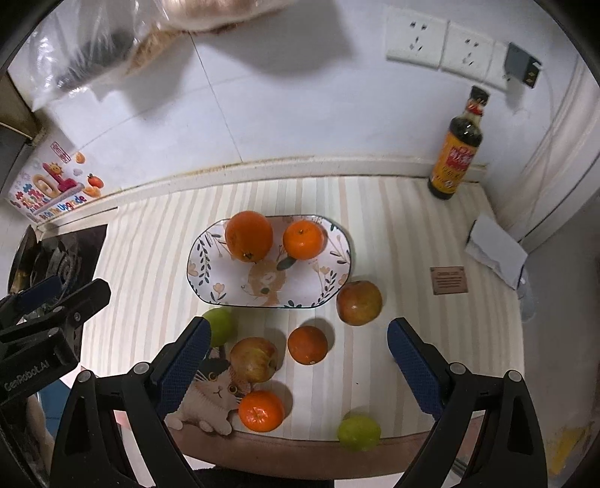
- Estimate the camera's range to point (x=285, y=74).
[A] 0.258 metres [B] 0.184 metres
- [A] 0.258 metres
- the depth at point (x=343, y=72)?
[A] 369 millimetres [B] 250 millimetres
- [B] 250 millimetres
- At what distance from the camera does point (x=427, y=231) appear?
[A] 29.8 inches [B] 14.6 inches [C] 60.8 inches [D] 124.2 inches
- [B] 14.6 inches
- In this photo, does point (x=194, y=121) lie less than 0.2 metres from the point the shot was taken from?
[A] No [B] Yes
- [A] No
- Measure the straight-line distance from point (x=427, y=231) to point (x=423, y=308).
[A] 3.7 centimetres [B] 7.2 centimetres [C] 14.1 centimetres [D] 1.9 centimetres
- [C] 14.1 centimetres
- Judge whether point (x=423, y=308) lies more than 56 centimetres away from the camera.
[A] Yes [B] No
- [B] No
